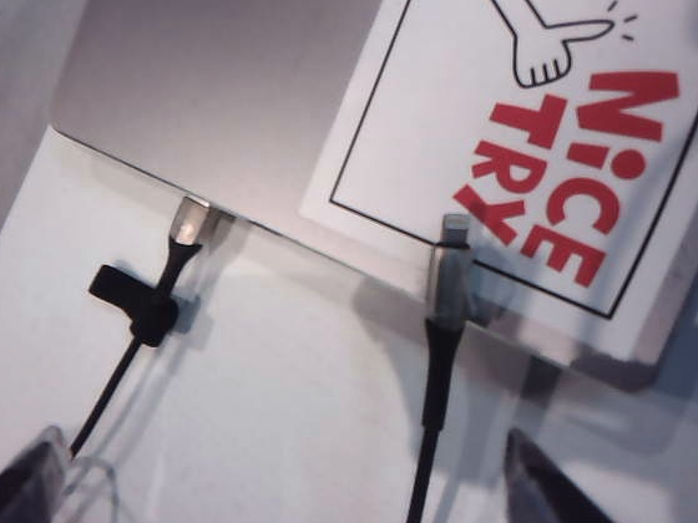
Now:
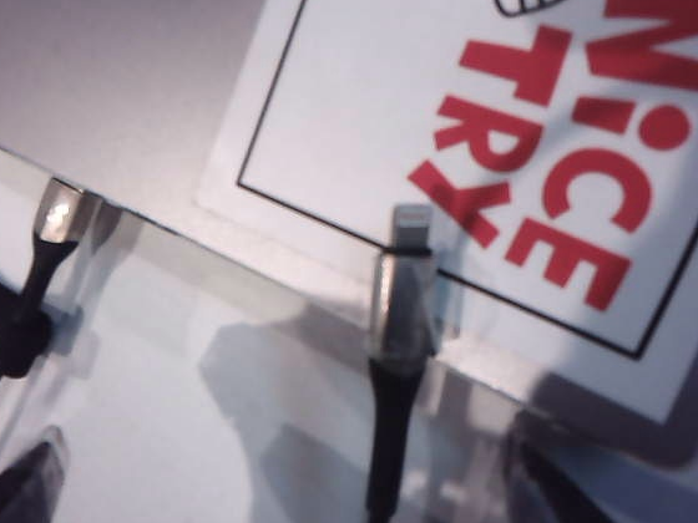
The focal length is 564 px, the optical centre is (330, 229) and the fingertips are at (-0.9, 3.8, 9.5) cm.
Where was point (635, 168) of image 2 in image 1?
[608, 191]
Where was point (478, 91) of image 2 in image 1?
[502, 138]
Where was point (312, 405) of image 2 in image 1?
[379, 367]
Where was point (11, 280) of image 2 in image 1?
[145, 277]
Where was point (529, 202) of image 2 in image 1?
[537, 214]
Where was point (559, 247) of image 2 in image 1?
[557, 244]
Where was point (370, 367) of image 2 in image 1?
[426, 326]
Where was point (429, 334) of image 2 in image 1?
[467, 302]
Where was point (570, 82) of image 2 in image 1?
[565, 133]
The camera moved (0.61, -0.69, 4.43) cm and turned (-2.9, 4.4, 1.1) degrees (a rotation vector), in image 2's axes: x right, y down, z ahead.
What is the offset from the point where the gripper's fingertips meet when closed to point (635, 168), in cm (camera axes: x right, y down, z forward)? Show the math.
In image 1: (608, 191)
Lens distortion: small
With the camera's turn undone = (608, 191) rotated by (2.9, -4.4, -1.1) degrees = (556, 159)
Disparity in x = 556 − 635 = -79 px
Pixels from centre = 556 − 330 = 226 px
Depth = (focal length × move right − pixels from centre × move ahead) ÷ disparity = (564 × 0.61 − 226 × 4.43) ÷ (-79) = (344.04 − 1001.18) ÷ (-79) = -657.14 ÷ (-79) = 8.3 cm
Right of the camera = (x − centre x) × depth ÷ focal length = (635 − 330) × 8.3 ÷ 564 = 4.5 cm
Down from the camera = (y − centre y) × depth ÷ focal length = (168 − 229) × 8.3 ÷ 564 = -0.9 cm
From the fingertips = (right, down, depth) − fingertips = (4.5, -0.9, 8.3) − (-0.9, 3.8, 9.5) = (5.4, -4.7, -1.2) cm
Between the fingers? no
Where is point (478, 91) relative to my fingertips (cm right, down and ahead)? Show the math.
In image 1: (502, 138)
Lens distortion: small
With the camera's turn undone = (502, 138) rotated by (2.9, -4.4, -1.1) degrees = (455, 108)
Disparity in x = 455 − 478 = -23 px
Pixels from centre = 455 − 330 = 125 px
Depth = (focal length × move right − pixels from centre × move ahead) ÷ disparity = (564 × 0.61 − 125 × 4.43) ÷ (-23) = (344.04 − 553.75) ÷ (-23) = -209.71 ÷ (-23) = 9.1 cm
Right of the camera = (x − centre x) × depth ÷ focal length = (478 − 330) × 9.1 ÷ 564 = 2.4 cm
Down from the camera = (y − centre y) × depth ÷ focal length = (91 − 229) × 9.1 ÷ 564 = -2.2 cm
From the fingertips = (right, down, depth) − fingertips = (2.4, -2.2, 9.1) − (-0.9, 3.8, 9.5) = (3.3, -6.0, -0.4) cm
Between the fingers? no
